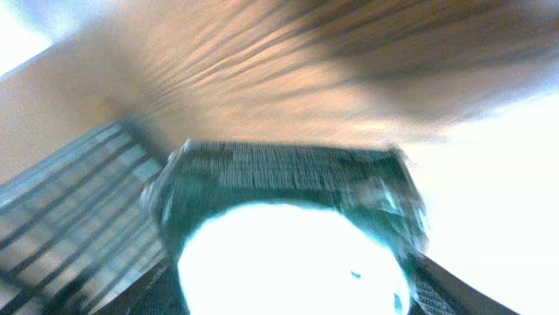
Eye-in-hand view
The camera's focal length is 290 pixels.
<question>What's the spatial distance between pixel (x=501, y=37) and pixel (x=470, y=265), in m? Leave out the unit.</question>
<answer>0.143</answer>
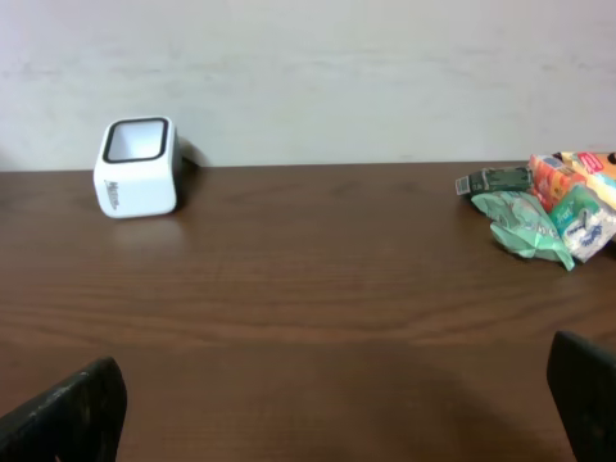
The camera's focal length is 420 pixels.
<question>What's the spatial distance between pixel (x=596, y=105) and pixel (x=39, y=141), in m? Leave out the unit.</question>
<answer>0.791</answer>
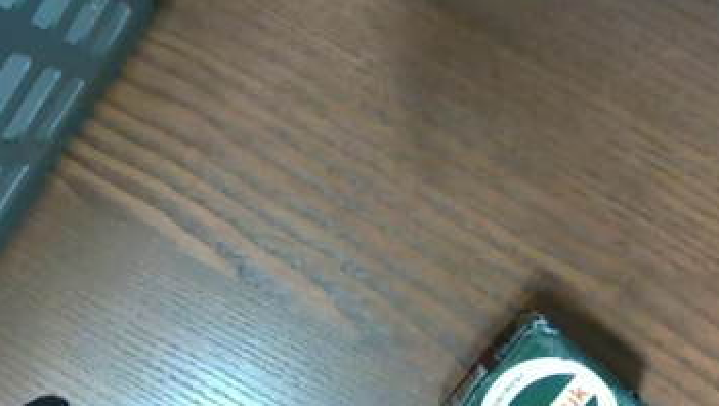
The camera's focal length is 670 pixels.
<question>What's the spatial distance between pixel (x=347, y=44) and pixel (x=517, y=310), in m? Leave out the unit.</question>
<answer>0.138</answer>
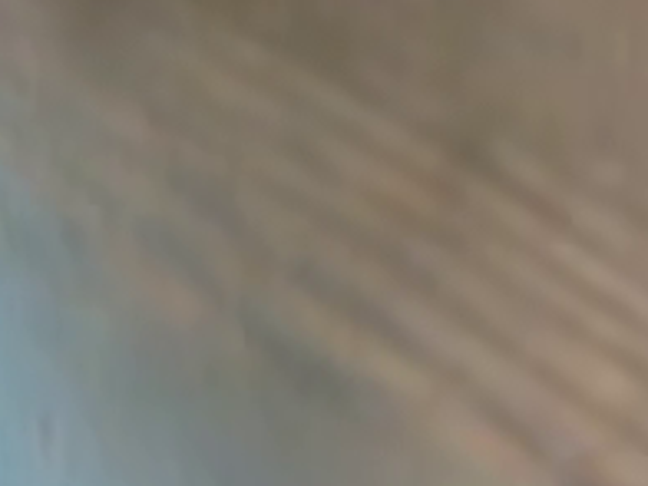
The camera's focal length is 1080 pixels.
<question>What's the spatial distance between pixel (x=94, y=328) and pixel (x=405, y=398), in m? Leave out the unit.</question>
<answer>0.084</answer>
